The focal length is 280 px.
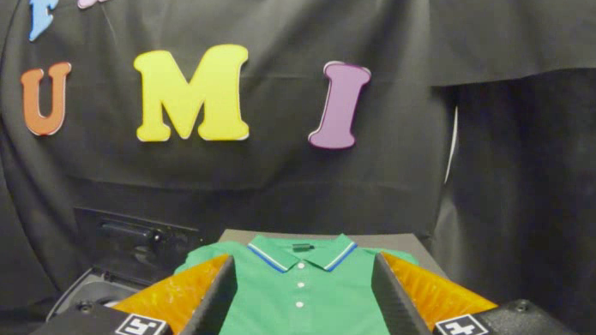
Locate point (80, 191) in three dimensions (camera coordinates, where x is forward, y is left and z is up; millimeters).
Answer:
(777, 806, -119)

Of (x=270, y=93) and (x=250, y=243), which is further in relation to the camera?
(x=270, y=93)

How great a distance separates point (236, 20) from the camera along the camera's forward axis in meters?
0.656

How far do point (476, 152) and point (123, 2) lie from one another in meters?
1.202

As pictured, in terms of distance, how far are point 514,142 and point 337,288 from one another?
0.528 metres

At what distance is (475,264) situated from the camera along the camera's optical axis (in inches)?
24.04

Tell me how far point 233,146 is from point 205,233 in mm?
346

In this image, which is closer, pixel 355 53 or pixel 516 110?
pixel 516 110

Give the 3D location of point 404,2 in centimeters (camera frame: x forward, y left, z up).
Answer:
(65.8, -32.5, 57.8)

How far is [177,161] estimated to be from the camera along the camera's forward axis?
0.768 m

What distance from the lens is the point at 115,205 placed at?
0.799 meters

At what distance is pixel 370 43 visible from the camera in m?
0.695

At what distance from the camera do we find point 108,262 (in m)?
0.509

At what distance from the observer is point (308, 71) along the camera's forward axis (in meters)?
0.715

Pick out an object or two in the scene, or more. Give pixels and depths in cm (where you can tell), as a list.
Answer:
- washing machine (96, 293)
- shirt (302, 314): 26.6 cm

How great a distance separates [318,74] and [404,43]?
0.289 m

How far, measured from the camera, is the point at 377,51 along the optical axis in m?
0.709
